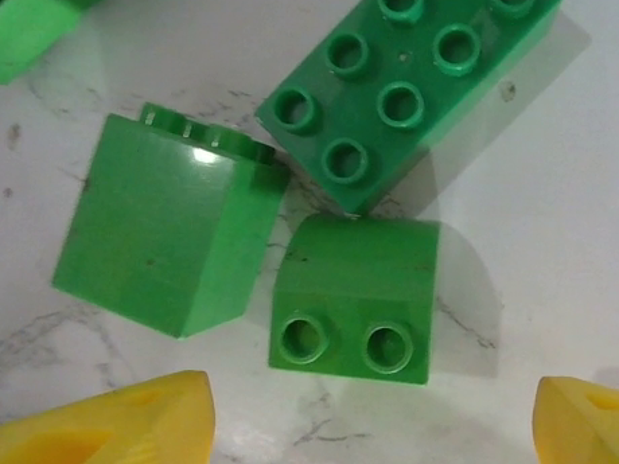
For someone facing the lens head-on, which arm, right or left, would have to reach across their body to touch the two-by-four brick located at [412, 54]?
=> Right
For the quickest grab of the two-by-four brick located at [412, 54], should the gripper parked at the right or left edge of the picture be used?
=> Right
If the tall block located at [170, 222] were turned to face toward the small curved brick located at [357, 296], which way would it face in the image, right or left?
=> Right
Which side of the tall block located at [170, 222], right or left in the camera view, faces away from the small curved brick located at [357, 296]?
=> Left
Sliding a ruler held flat across the picture from its bottom edge upward, which of the two-by-four brick located at [412, 54] or the tall block located at [170, 222] does the ruler reach first?
=> The tall block
